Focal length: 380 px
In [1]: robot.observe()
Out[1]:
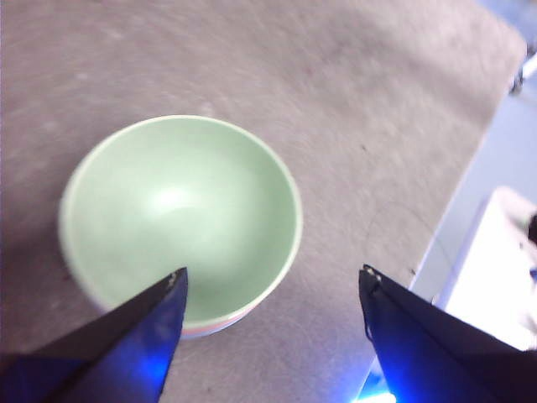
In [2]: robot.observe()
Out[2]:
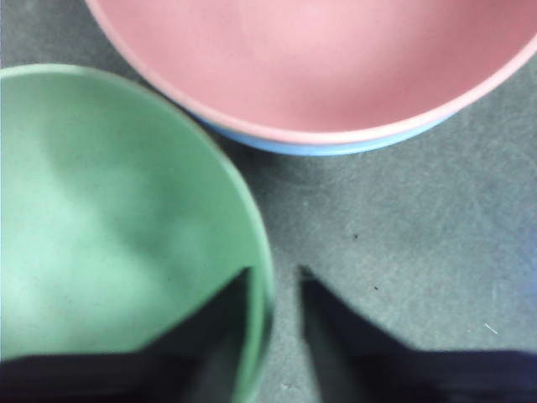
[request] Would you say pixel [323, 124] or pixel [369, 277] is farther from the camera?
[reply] pixel [369, 277]
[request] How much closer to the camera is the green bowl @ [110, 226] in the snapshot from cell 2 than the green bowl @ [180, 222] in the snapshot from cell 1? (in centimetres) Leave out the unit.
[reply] 14.1
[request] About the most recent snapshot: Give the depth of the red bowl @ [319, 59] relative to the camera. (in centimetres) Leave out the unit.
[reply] 18.6
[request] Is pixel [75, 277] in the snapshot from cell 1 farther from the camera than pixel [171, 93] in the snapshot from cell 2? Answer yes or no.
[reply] yes
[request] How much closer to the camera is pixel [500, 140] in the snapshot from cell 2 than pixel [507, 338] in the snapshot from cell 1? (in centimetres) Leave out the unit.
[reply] 19.6
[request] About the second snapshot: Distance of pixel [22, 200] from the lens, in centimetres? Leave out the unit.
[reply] 17.6
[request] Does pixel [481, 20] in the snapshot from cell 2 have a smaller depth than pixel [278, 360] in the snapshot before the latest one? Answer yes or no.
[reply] yes
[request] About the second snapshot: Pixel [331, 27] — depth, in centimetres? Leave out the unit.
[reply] 18.9
